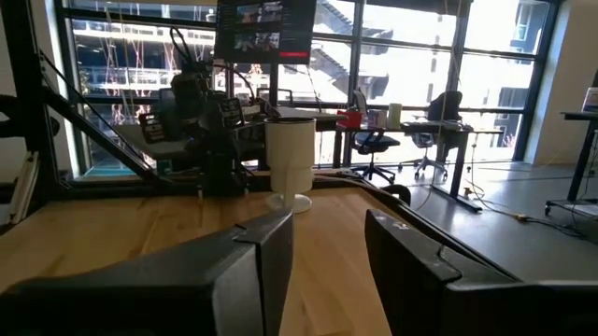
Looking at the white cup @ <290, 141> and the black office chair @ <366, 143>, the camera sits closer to the white cup.
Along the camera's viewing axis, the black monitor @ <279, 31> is 116.0 centimeters out.
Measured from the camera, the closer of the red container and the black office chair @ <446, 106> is the red container.
